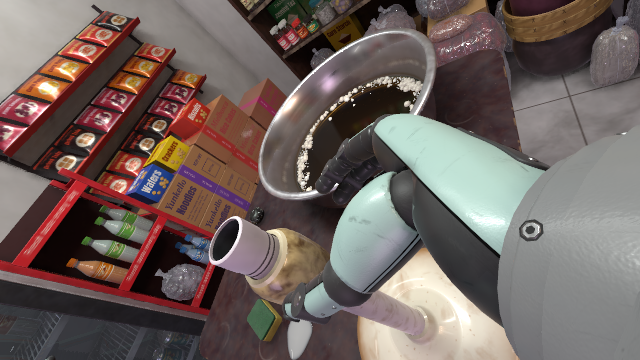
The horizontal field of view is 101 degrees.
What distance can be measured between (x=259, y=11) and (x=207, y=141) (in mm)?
1059

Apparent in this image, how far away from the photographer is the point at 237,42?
2647mm

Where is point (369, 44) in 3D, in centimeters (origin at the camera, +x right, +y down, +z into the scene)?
(15.6, -42.8, 83.9)

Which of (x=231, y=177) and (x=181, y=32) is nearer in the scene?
(x=231, y=177)

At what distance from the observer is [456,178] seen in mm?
69

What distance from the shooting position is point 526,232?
47mm

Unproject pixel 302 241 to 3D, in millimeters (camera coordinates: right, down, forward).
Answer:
(-15, 53, 228)

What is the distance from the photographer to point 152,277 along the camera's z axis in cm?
146.2

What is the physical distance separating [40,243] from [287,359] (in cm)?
100.2

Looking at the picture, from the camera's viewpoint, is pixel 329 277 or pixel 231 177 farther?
pixel 231 177

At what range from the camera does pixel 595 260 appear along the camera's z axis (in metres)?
0.035

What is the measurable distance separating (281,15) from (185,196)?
65.16 inches

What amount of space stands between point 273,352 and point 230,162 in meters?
1.283

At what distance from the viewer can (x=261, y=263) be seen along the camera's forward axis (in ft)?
0.666

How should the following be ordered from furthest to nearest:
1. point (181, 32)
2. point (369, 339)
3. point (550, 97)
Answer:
point (181, 32), point (550, 97), point (369, 339)

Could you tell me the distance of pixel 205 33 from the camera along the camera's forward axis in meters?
2.589

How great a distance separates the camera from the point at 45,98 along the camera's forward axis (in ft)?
4.964

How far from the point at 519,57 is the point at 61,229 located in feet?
7.901

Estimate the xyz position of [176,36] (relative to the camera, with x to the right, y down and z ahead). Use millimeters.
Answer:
(-1274, -1274, 2357)

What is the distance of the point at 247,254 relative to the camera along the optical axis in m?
0.193

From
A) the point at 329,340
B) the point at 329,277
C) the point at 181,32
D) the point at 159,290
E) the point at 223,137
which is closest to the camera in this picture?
the point at 329,277

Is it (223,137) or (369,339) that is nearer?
(369,339)

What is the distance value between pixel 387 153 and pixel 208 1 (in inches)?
115.02
